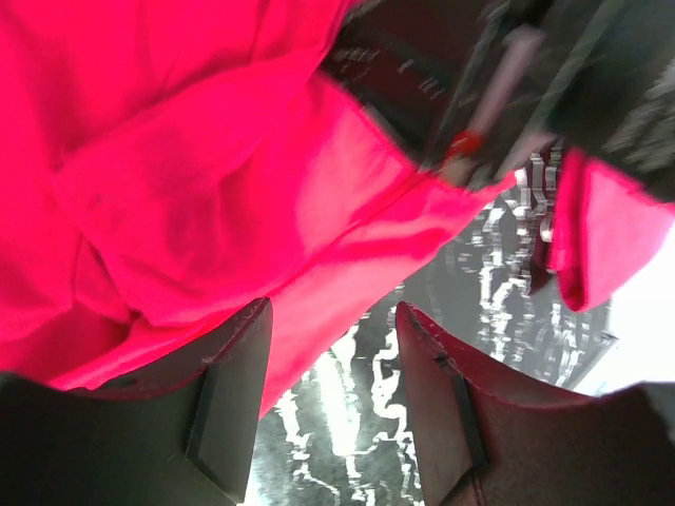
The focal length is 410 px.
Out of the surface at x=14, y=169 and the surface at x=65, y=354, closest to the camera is the surface at x=14, y=169.
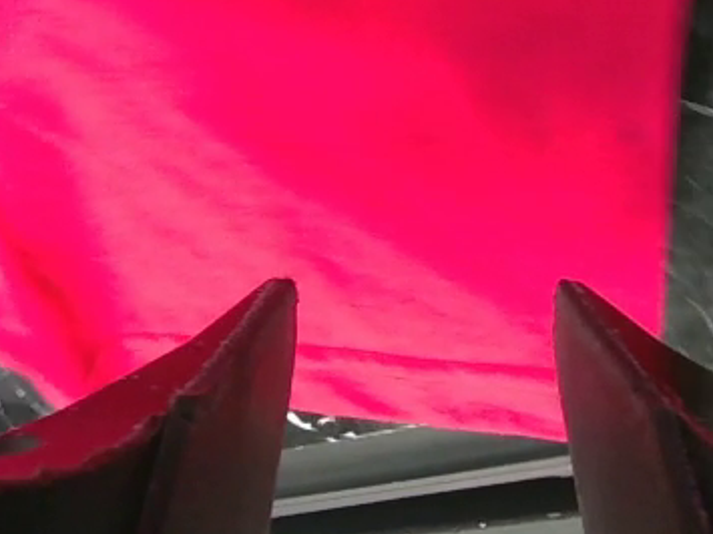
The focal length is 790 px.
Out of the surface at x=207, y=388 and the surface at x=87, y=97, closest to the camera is the surface at x=207, y=388.
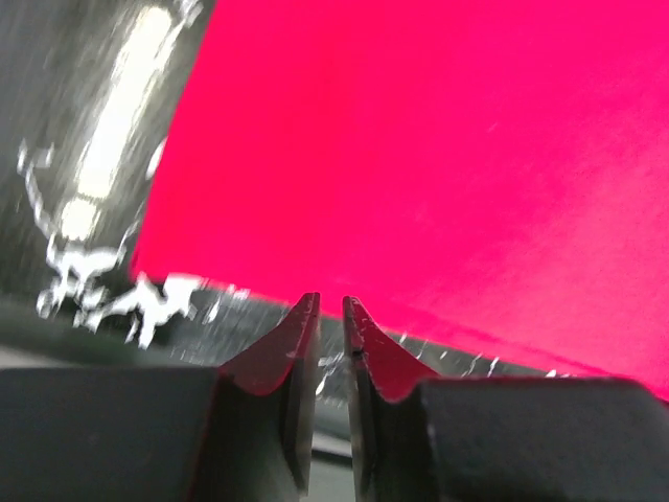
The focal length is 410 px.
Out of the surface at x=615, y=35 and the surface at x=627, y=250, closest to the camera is the surface at x=615, y=35.
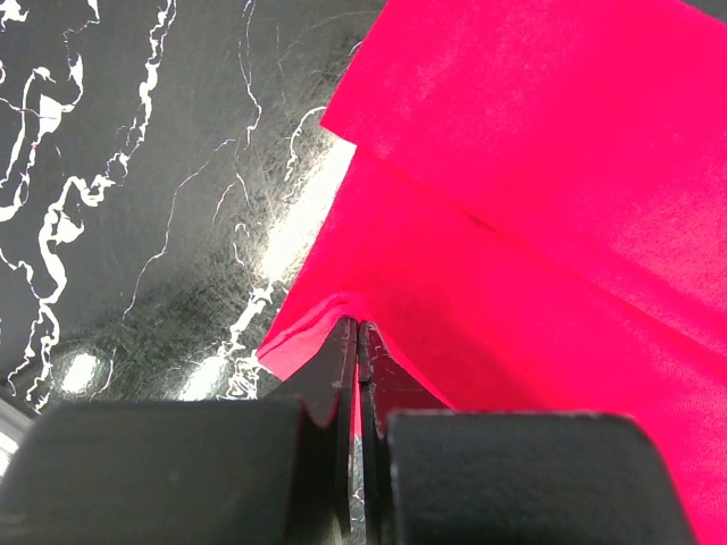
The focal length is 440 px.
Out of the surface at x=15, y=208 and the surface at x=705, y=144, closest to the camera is the surface at x=705, y=144.
